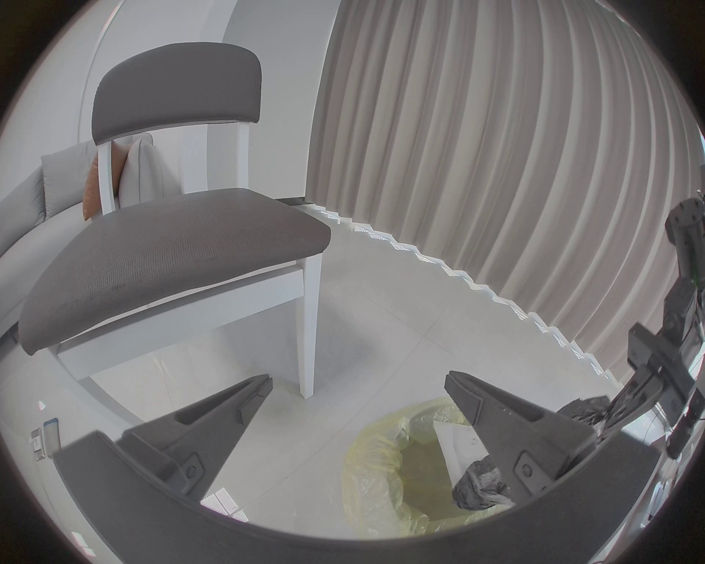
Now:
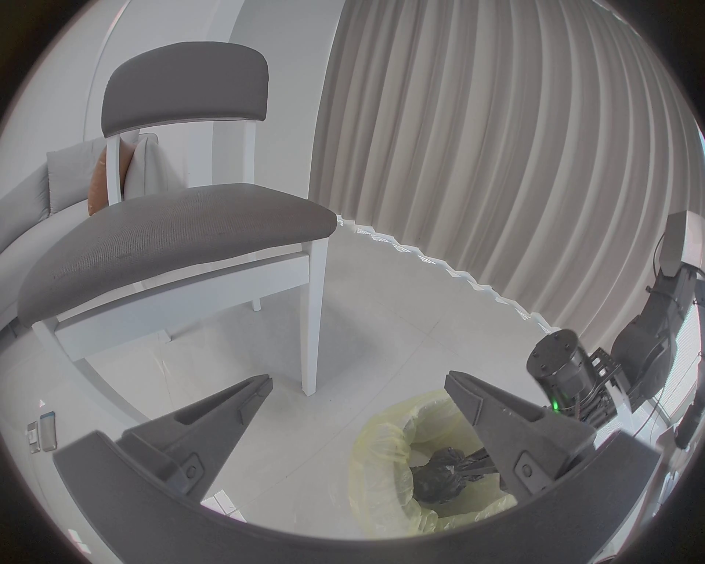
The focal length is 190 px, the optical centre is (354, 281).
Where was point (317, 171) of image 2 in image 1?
[314, 168]
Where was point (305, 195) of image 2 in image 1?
[302, 191]
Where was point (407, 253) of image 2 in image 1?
[404, 251]
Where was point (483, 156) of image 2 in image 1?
[482, 154]
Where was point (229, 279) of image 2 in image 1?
[224, 297]
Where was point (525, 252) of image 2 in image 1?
[523, 252]
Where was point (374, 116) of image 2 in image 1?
[372, 112]
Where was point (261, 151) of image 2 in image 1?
[258, 148]
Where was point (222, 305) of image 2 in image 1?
[219, 322]
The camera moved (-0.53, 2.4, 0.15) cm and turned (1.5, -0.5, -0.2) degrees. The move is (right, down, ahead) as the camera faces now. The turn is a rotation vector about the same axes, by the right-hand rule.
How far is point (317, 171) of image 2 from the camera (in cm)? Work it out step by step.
Match in image 1: (314, 168)
Lens distortion: too large to triangulate
Estimated depth ≈ 180.6 cm
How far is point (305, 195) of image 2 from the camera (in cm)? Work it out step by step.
Match in image 1: (302, 191)
Lens distortion: too large to triangulate
Estimated depth ≈ 196.0 cm
